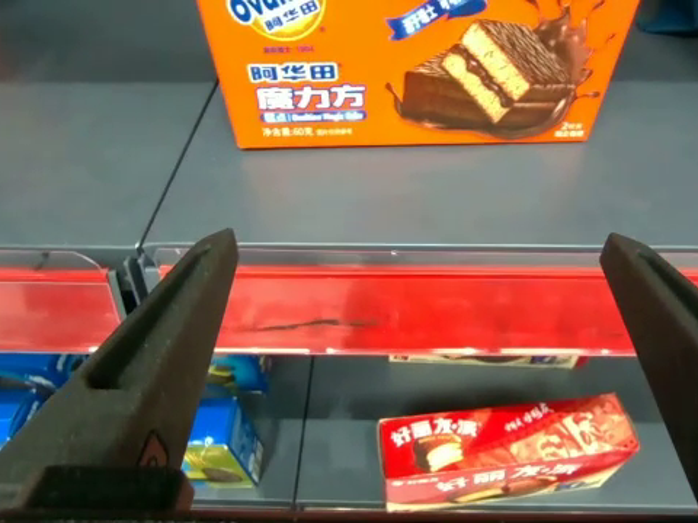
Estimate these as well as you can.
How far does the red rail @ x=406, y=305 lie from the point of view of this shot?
Estimated at 197 millimetres.

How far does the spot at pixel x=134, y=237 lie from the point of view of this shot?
Estimated at 208 millimetres.

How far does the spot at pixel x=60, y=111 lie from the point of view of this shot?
Estimated at 273 millimetres.

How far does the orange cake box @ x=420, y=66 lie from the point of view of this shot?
Estimated at 205 millimetres.

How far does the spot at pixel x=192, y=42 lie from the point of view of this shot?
Estimated at 309 millimetres.

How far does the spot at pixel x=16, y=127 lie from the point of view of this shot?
Estimated at 266 millimetres.

